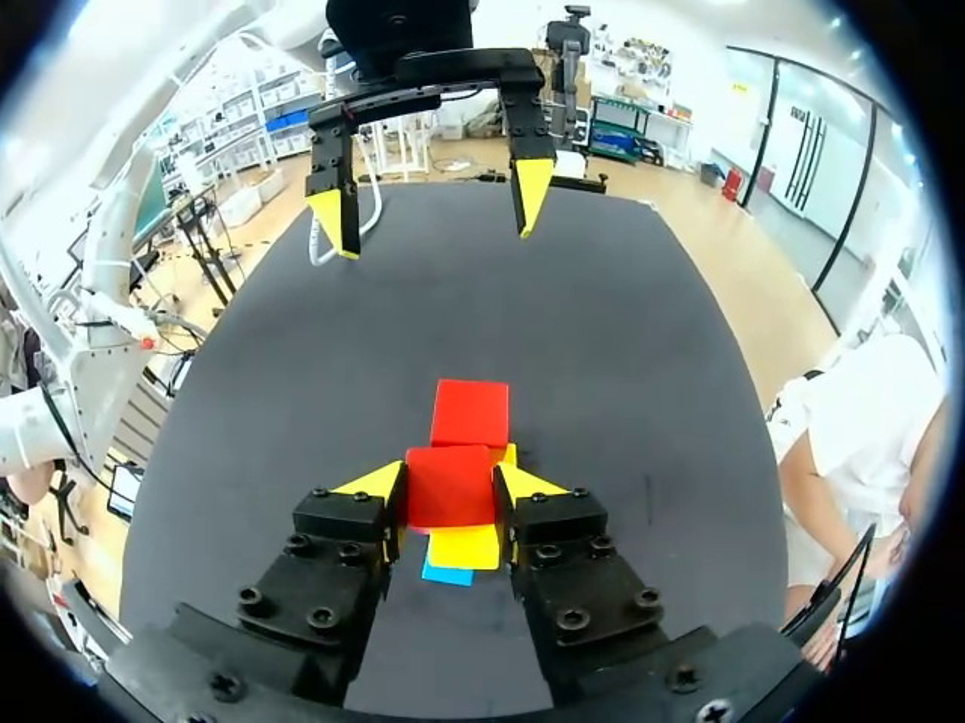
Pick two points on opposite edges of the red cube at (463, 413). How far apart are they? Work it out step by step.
Real size: about 2.9 cm
Endpoints: (435, 413), (508, 413)
Size in the image = 508 - 435 = 73 px
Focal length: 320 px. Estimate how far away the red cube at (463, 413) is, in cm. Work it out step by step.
Distance = focal length * real size / size in the image = 320 * 2.9 / 73 = 12.7 cm
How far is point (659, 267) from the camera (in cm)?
38.0
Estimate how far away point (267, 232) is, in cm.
201.3
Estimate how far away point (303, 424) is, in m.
0.250
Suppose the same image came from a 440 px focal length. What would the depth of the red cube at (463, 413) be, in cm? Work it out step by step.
Distance = focal length * real size / size in the image = 440 * 2.9 / 73 = 17.5 cm
